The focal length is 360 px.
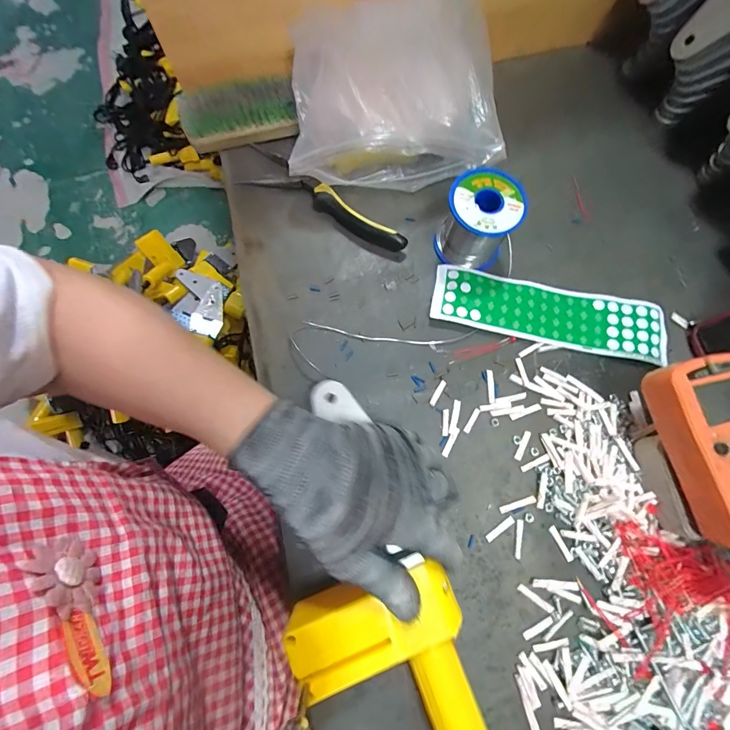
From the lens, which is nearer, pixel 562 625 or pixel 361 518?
pixel 361 518

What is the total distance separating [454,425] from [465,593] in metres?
0.130

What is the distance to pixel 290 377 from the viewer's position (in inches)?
12.85

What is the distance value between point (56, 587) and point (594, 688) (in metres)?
0.349

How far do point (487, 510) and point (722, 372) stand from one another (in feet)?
0.640

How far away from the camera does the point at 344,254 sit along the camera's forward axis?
1.173 ft

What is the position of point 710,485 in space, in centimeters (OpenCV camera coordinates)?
(23.5, 8.2, 24.5)

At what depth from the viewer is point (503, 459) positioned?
309 mm

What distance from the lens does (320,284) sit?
1.147 feet

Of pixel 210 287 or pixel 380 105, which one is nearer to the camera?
pixel 380 105

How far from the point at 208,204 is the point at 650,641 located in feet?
5.375

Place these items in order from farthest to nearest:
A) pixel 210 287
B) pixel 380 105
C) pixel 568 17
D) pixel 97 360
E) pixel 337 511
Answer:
1. pixel 210 287
2. pixel 568 17
3. pixel 380 105
4. pixel 97 360
5. pixel 337 511

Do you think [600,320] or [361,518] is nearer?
[361,518]

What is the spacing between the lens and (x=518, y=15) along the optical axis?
40.4 centimetres

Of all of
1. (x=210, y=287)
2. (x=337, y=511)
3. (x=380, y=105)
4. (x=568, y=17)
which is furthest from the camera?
(x=210, y=287)

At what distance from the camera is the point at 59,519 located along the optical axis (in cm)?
18.6

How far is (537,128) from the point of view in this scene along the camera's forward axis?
1.280 feet

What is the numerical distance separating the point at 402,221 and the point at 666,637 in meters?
0.412

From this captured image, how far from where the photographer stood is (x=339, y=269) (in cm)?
35.4

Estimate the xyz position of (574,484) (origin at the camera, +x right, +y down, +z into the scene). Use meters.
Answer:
(0.175, 0.099, 0.299)

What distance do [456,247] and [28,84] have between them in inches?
103.95

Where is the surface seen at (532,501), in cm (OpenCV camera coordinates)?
(13.9, 11.4, 29.8)

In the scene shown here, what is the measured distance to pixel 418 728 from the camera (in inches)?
10.17
